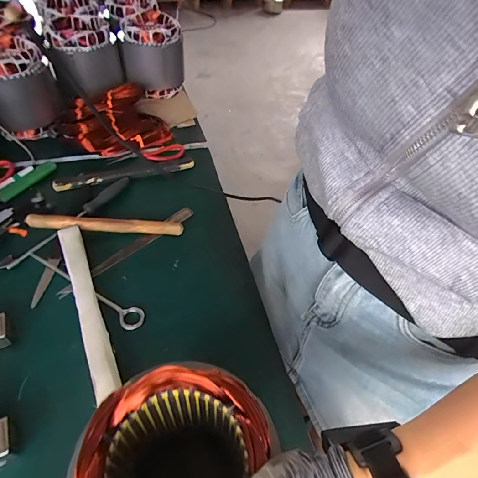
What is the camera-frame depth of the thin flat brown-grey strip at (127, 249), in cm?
56.4
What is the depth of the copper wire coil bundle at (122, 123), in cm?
74.6
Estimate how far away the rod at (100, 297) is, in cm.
51.4
